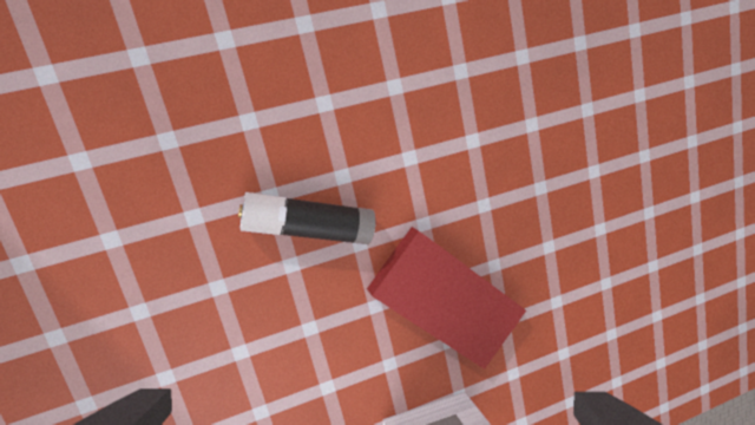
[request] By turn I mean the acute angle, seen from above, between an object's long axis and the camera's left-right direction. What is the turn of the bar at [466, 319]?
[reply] 38 degrees
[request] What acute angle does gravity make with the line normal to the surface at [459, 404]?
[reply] 90 degrees
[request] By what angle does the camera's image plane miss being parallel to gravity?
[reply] 71 degrees
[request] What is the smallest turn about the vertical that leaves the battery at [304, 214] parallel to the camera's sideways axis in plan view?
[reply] 11 degrees
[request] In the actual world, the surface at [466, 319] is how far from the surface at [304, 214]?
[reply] 3.4 in
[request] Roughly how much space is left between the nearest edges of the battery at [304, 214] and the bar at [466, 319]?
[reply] 0.6 in
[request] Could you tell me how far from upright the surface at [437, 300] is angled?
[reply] 90 degrees
